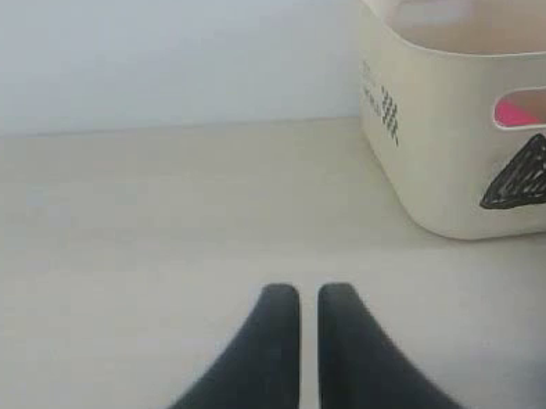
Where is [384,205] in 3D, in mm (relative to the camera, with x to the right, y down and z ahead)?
(87, 1, 525)

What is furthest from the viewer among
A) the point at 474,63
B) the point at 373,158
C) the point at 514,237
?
the point at 373,158

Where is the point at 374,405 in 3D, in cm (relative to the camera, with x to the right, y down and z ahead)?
(1.1, 2.2, 7.6)

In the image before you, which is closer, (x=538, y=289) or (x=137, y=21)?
(x=538, y=289)

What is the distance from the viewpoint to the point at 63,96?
0.645 meters

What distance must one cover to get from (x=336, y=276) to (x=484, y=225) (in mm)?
109

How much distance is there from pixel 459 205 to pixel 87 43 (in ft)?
1.191

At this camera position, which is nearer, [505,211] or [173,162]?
[505,211]

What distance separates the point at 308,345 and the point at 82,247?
0.414 m

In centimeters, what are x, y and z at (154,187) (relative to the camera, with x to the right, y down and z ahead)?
(-9.8, -1.4, 57.1)

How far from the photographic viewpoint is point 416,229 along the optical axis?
494 millimetres

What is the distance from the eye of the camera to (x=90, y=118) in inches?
25.94

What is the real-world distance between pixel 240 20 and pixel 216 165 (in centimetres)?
13.3

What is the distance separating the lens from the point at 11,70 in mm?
630

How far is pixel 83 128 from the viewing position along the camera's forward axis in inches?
26.16

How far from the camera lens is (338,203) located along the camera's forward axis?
20.98 inches

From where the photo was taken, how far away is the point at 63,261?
1.597 feet

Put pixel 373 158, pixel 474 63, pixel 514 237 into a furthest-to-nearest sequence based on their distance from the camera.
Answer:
pixel 373 158 → pixel 514 237 → pixel 474 63

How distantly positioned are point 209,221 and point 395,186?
0.144 meters

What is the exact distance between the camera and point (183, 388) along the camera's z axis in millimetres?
375

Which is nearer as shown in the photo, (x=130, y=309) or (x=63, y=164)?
(x=130, y=309)

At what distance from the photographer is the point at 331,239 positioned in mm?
490

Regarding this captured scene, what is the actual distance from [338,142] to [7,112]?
311 mm
